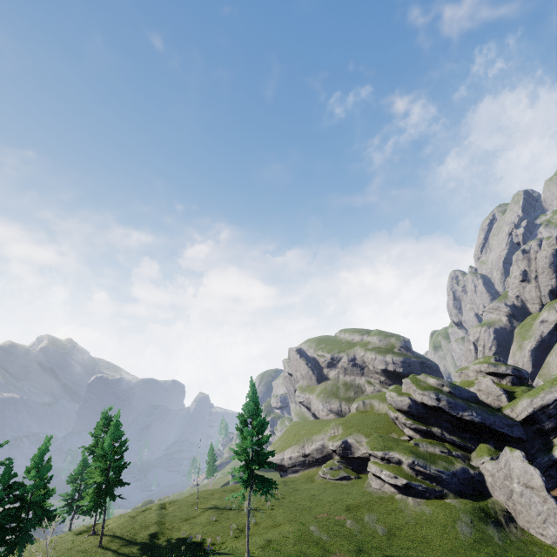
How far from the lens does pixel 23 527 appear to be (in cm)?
2430

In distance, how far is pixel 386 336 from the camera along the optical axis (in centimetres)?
7944

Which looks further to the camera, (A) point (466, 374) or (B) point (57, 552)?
(A) point (466, 374)

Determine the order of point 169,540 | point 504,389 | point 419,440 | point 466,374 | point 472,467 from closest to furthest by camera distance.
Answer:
point 169,540, point 472,467, point 419,440, point 504,389, point 466,374

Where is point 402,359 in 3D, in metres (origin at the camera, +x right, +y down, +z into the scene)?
(30.78, 19.98, 69.12)

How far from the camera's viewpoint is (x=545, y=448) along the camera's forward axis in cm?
4009

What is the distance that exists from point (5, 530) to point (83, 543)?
9813mm

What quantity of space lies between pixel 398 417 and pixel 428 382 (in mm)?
8061

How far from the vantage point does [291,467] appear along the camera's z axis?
54875 mm

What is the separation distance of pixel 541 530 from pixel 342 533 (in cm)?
2274

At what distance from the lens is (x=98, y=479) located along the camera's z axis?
3066cm

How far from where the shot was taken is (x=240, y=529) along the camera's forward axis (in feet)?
108

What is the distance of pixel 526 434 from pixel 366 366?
35.9m

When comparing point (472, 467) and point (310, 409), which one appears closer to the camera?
point (472, 467)

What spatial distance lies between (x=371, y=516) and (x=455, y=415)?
19752mm

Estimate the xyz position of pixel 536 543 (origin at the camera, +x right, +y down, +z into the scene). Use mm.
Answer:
(28694, 29469, 30969)

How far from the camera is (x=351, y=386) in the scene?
73750 mm

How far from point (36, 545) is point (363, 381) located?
65144 millimetres

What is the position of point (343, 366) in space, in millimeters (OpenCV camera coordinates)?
(18116, 24681, 77812)

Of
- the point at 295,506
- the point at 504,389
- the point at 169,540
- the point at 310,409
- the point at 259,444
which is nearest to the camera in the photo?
the point at 259,444

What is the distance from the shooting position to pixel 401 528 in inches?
1277

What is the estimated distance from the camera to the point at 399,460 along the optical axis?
41.2 meters

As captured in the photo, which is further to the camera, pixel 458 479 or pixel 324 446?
pixel 324 446
